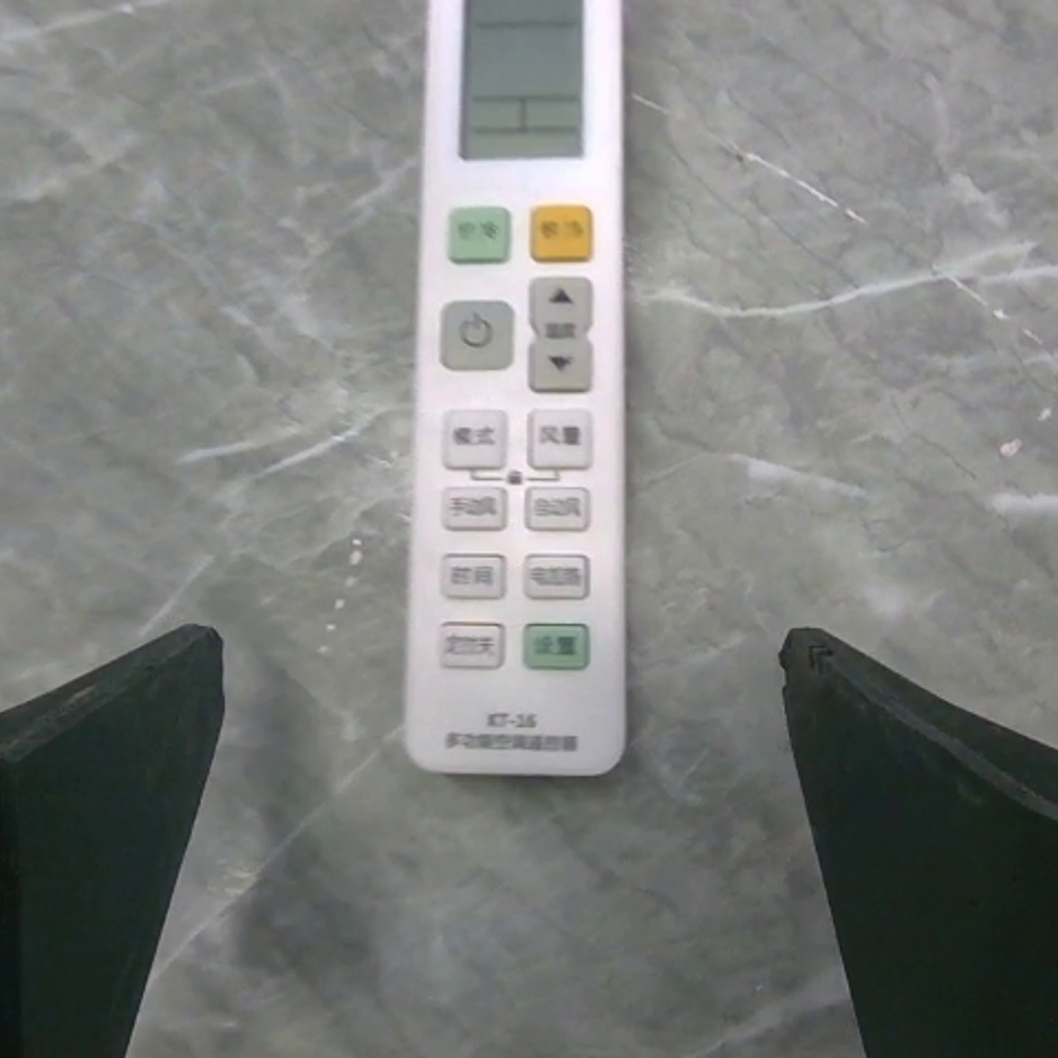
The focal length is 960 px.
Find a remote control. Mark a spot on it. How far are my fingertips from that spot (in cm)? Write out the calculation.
Where the fingertips would meet: at (496, 645), depth ≈ 14.9 cm
Remote control: at (519, 441), depth ≈ 15.8 cm
Forward = object depth - fingertip depth = 15.8 - 14.9 = 0.9 cm
Right of the fingertips ≈ 0.3 cm
Down from the fingertips ≈ -3.2 cm
Total distance = sqrt(forward^2 + right^2 + down^2) = sqrt(0.9^2 + 0.3^2 + (-3.2)^2) = 3.3 cm
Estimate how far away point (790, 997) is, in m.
0.16
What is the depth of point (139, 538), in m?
0.18
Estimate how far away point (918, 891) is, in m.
0.10
